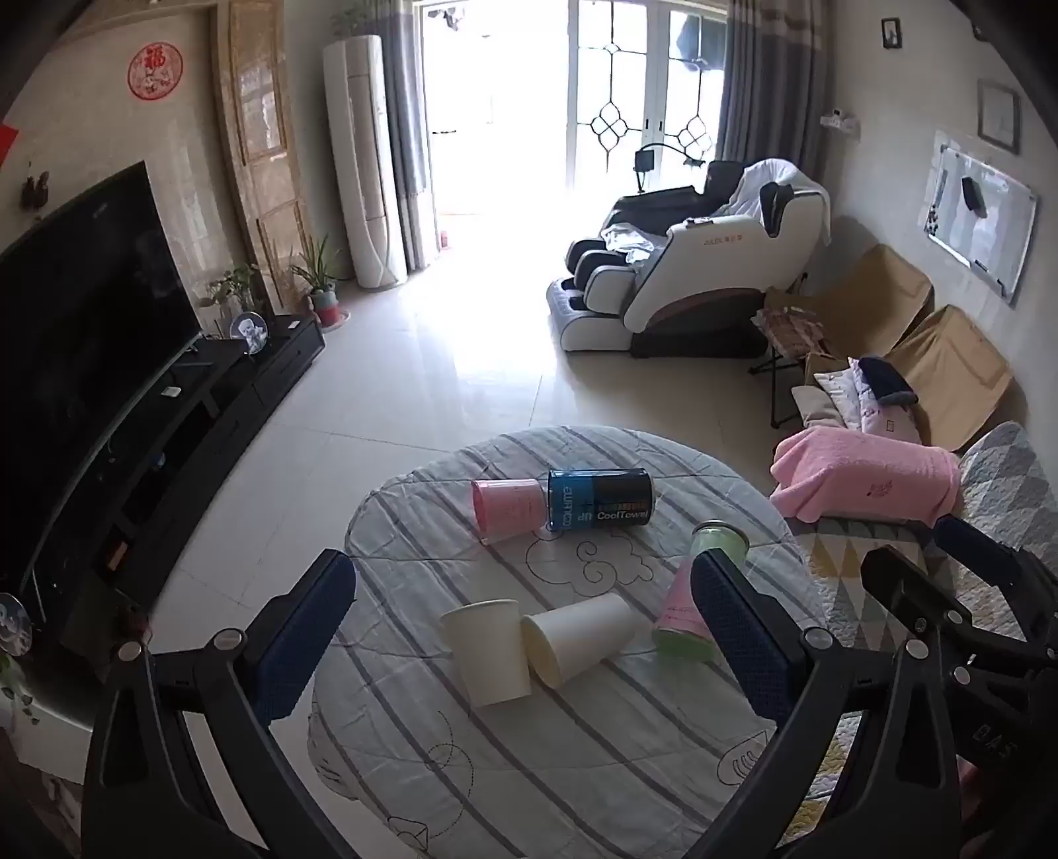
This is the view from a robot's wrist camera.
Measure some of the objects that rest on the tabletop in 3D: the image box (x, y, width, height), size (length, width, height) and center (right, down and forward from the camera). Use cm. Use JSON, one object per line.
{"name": "white paper cup", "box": [522, 592, 117, 96], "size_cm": [9.8, 5.9, 7.0], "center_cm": [4.7, 18.7, 32.4]}
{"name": "pink cup", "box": [471, 479, 77, 66], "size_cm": [7.3, 4.7, 6.4], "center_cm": [-1.9, 9.0, 42.2]}
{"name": "blue and black can", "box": [548, 468, 106, 63], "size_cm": [10.6, 4.8, 6.0], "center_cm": [7.6, 8.5, 43.1]}

